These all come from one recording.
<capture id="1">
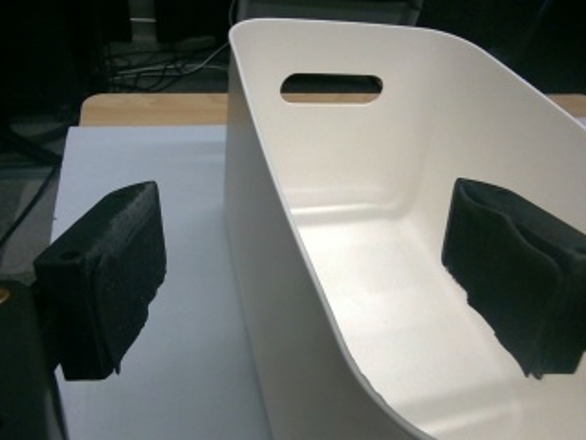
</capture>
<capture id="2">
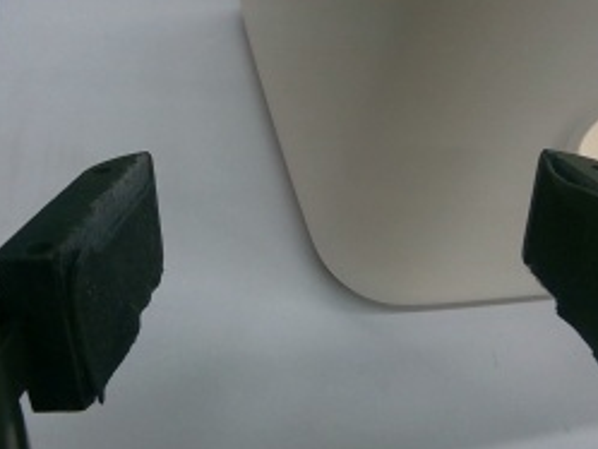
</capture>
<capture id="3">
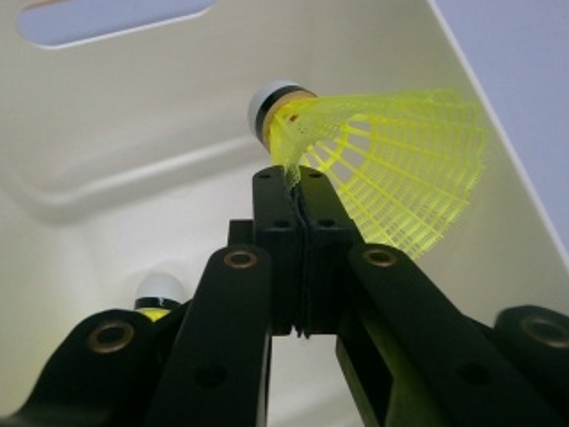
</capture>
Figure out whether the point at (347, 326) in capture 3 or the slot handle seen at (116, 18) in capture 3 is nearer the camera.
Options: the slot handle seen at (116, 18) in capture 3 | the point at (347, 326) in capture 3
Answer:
the point at (347, 326) in capture 3
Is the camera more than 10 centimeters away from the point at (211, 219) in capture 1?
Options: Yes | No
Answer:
Yes
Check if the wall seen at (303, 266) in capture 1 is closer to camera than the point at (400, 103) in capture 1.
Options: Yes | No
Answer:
Yes
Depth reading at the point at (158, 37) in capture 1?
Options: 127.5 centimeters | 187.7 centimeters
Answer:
187.7 centimeters
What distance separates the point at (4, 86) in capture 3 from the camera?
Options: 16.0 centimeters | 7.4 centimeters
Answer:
16.0 centimeters
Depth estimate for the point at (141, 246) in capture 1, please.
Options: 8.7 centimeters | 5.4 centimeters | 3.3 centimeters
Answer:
8.7 centimeters
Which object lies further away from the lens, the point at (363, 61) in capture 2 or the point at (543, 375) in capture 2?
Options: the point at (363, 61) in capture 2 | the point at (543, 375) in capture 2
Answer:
the point at (543, 375) in capture 2
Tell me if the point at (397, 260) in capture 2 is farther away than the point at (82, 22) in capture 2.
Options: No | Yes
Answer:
No
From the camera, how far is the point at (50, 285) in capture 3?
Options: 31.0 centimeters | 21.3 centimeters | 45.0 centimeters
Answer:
21.3 centimeters
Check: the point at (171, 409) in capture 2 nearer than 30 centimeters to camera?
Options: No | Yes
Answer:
Yes
